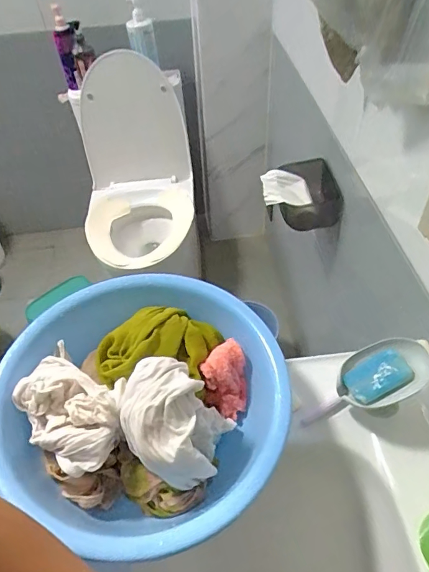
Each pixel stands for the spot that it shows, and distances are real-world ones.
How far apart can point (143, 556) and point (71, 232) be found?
1530 millimetres

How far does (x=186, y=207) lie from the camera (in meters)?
1.41

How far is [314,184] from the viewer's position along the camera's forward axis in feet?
3.28

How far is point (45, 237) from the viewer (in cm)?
177.5

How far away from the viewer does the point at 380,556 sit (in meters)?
0.55

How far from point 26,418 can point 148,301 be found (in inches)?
8.13

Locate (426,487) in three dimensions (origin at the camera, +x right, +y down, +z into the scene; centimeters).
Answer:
(25.7, 24.3, 53.0)

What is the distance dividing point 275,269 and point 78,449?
53.73 inches

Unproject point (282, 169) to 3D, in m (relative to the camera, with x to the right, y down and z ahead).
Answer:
(0.145, -0.248, 0.932)

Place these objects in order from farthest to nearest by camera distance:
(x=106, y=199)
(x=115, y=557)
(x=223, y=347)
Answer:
(x=106, y=199)
(x=223, y=347)
(x=115, y=557)

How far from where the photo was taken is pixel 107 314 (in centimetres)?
59.6

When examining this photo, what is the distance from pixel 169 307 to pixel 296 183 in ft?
1.64

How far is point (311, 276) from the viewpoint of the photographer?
1.66m

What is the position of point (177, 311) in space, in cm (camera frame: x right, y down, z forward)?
(-5.0, 3.4, 59.1)

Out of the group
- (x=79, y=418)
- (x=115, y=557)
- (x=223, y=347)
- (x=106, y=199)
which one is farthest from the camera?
(x=106, y=199)

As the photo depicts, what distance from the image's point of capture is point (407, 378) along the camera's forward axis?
0.53 m

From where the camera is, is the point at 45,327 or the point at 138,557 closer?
the point at 138,557

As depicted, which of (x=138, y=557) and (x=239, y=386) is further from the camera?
(x=239, y=386)

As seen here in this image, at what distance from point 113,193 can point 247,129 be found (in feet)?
1.62

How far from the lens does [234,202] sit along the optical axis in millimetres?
1797

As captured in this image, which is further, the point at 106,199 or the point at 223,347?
the point at 106,199

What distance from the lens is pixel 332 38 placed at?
2.156 feet

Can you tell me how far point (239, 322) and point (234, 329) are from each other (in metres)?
0.01
